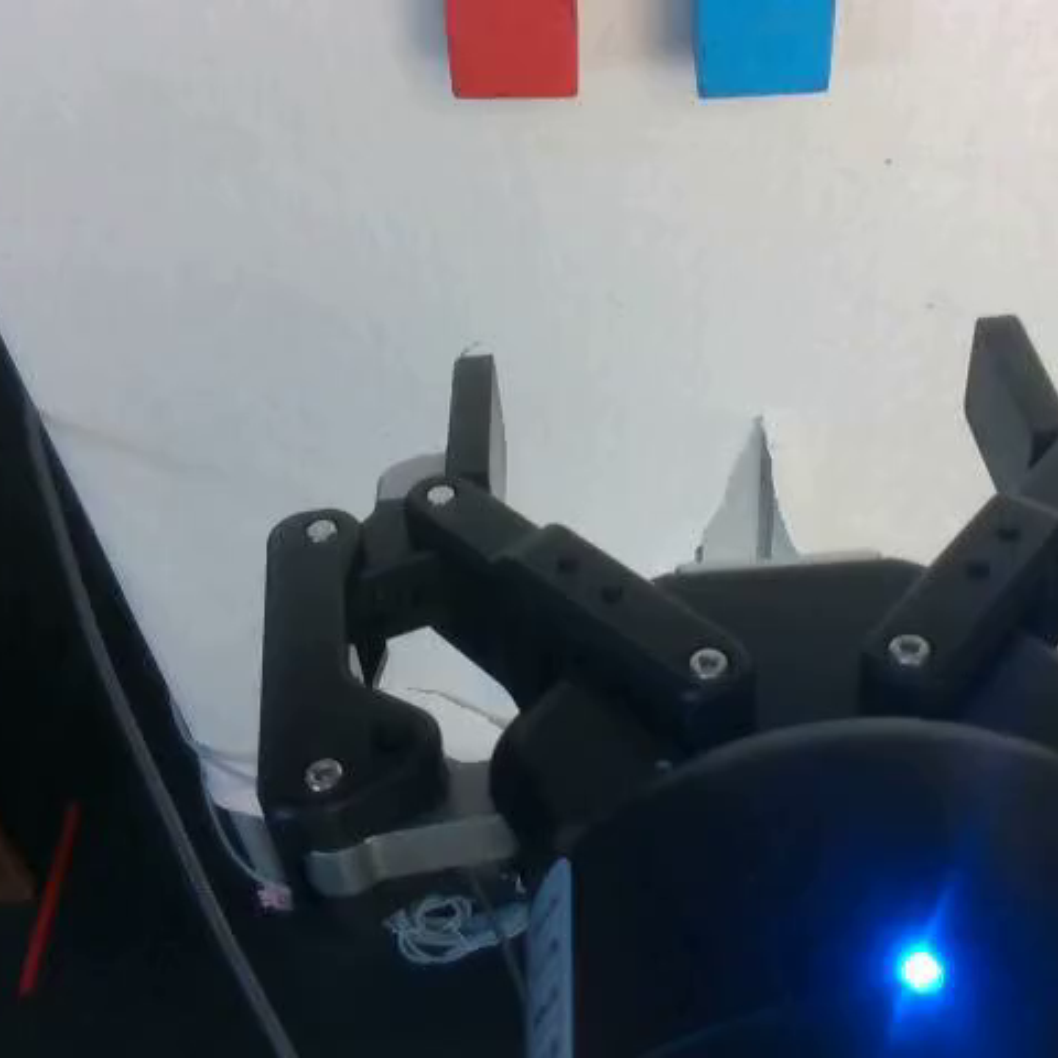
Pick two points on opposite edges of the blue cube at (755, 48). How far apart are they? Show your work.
Real size: about 5.1 cm
Edges: (695, 48), (832, 48)
Apparent size = 832 - 695 = 137 px
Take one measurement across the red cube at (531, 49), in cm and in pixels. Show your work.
Real size: about 4.7 cm
Edges: (450, 49), (576, 49)
Apparent size = 576 - 450 = 126 px
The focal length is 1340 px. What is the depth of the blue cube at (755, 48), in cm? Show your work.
Depth = focal length * real size / apparent size = 1340 * 5.1 / 137 = 49.9 cm
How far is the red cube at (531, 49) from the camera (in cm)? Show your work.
Depth = focal length * real size / apparent size = 1340 * 4.7 / 126 = 50.0 cm
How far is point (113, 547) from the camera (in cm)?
78.0
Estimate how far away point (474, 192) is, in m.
0.603
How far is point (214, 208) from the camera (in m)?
0.612
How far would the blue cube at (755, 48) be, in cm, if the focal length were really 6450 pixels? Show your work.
Depth = focal length * real size / apparent size = 6450 * 5.1 / 137 = 240.1 cm
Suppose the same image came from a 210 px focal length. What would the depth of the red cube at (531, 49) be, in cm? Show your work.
Depth = focal length * real size / apparent size = 210 * 4.7 / 126 = 7.8 cm
